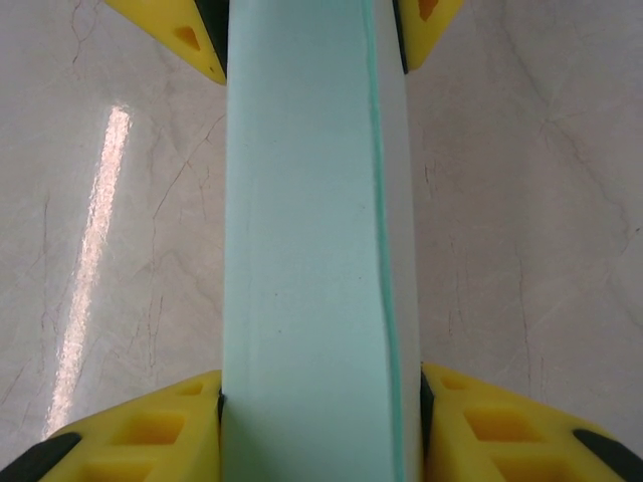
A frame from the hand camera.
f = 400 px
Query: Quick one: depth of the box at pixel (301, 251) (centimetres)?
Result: I'd say 7.7 centimeters.
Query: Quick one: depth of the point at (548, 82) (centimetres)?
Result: I'd say 20.5 centimeters.
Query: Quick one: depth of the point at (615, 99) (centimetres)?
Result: I'd say 20.6 centimeters.
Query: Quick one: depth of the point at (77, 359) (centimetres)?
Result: I'd say 17.1 centimeters.
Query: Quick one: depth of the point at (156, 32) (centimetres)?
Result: I'd say 9.2 centimeters.
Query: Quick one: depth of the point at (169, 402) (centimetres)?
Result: I'd say 7.3 centimeters.
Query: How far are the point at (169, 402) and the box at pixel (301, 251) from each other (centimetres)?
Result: Roughly 3.8 centimeters in a straight line.
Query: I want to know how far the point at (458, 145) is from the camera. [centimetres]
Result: It's 19.7 centimeters away.
